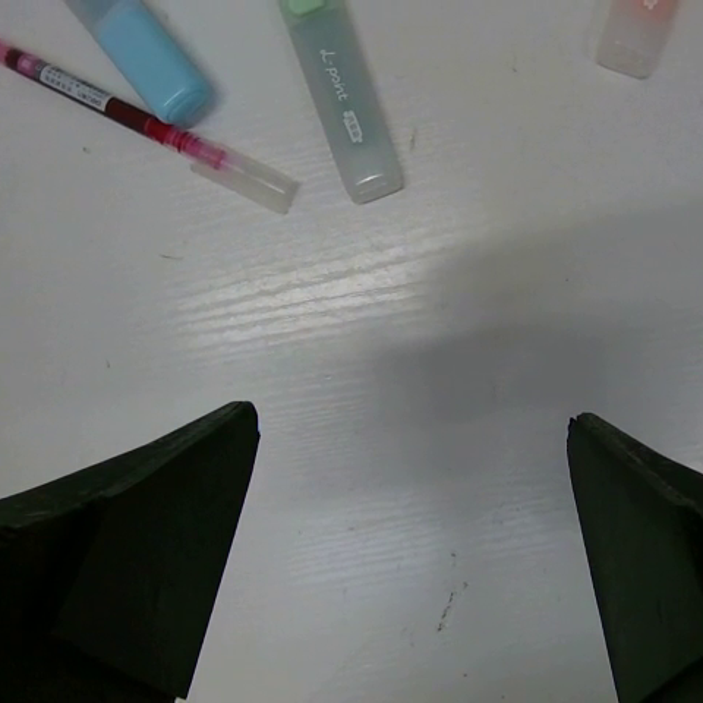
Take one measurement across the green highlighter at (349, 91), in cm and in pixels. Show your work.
Real size ≈ 2.5 cm
Opposite edges: (314, 104), (371, 84)
Size in pixels = √((371 − 314)² + (104 − 84)²) = 60 px
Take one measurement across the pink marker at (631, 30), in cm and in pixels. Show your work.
Real size ≈ 2.4 cm
Opposite edges: (607, 23), (665, 41)
Size in pixels = √((665 − 607)² + (41 − 23)²) = 61 px
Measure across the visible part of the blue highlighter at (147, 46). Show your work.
Real size ≈ 2.4 cm
Opposite edges: (120, 69), (166, 31)
Size in pixels = √((166 − 120)² + (69 − 31)²) = 60 px
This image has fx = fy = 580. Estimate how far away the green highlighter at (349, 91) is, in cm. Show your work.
Distance from the camera = focal length × real size / size in pixels = 580 × 2.5 / 60 = 24.2 cm
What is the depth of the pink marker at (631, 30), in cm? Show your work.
Distance from the camera = focal length × real size / size in pixels = 580 × 2.4 / 61 = 22.8 cm
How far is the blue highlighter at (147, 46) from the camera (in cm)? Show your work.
Distance from the camera = focal length × real size / size in pixels = 580 × 2.4 / 60 = 23.2 cm
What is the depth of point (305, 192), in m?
0.243
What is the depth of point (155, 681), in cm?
9.9
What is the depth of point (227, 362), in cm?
25.3
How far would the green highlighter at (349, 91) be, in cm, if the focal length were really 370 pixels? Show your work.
Distance from the camera = focal length × real size / size in pixels = 370 × 2.5 / 60 = 15.4 cm
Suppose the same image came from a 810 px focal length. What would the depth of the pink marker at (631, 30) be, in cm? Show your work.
Distance from the camera = focal length × real size / size in pixels = 810 × 2.4 / 61 = 31.9 cm
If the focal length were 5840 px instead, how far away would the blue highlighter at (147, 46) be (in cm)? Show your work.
Distance from the camera = focal length × real size / size in pixels = 5840 × 2.4 / 60 = 233.6 cm
